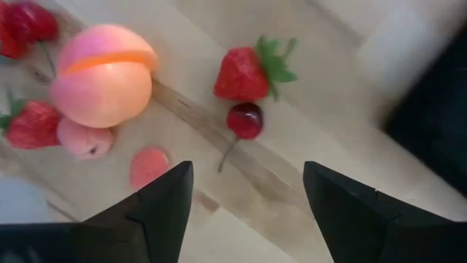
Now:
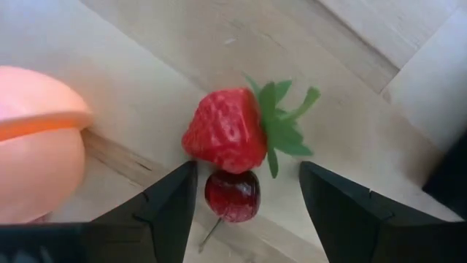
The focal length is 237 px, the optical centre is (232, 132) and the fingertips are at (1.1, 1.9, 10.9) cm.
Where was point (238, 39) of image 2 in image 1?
[255, 18]
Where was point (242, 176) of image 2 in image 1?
[251, 106]
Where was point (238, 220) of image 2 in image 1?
[248, 139]
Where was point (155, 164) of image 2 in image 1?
[192, 103]
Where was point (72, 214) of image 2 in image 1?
[135, 138]
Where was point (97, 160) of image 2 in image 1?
[153, 98]
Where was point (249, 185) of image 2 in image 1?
[255, 113]
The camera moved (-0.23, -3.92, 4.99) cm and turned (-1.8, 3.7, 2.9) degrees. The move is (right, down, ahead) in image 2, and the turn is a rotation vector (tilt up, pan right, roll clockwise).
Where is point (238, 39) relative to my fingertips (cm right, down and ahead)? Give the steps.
Match in image 1: (255, 18)
Lens distortion: small
Without the rotation = (255, 18) rotated by (1.8, -3.7, -2.9) degrees = (234, 8)
Parallax in y = 8 - 39 = -31 px
Pixels from centre = 8 - 132 = -124 px
Depth = (focal length * move down - pixels from centre * move ahead) / parallax = (237 * (-3.92) - (-124) * 4.99) / (-31) = (-929.04 - (-618.76)) / (-31) = -310.28 / (-31) = 10.0 cm
Right of the camera = (x - centre x) * depth / focal length = (238 - 232) * 10.0 / 237 = 0.3 cm
Down from the camera = (y - centre y) * depth / focal length = (39 - 132) * 10.0 / 237 = -3.9 cm
From the fingertips = (right, down, depth) - fingertips = (0.3, -3.9, 10.0) - (1.1, 1.9, 10.9) = (-0.8, -5.8, -0.9) cm
Between the fingers? no
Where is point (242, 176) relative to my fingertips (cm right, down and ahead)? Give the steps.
Match in image 1: (251, 106)
Lens distortion: small
Without the rotation = (251, 106) rotated by (1.8, -3.7, -2.9) degrees = (234, 98)
Parallax in y = 98 - 176 = -78 px
Pixels from centre = 98 - 132 = -34 px
Depth = (focal length * move down - pixels from centre * move ahead) / parallax = (237 * (-3.92) - (-34) * 4.99) / (-78) = (-929.04 - (-169.66)) / (-78) = -759.38 / (-78) = 9.7 cm
Right of the camera = (x - centre x) * depth / focal length = (242 - 232) * 9.7 / 237 = 0.4 cm
Down from the camera = (y - centre y) * depth / focal length = (176 - 132) * 9.7 / 237 = 1.8 cm
From the fingertips = (right, down, depth) - fingertips = (0.4, 1.8, 9.7) - (1.1, 1.9, 10.9) = (-0.7, -0.1, -1.2) cm
Between the fingers? yes
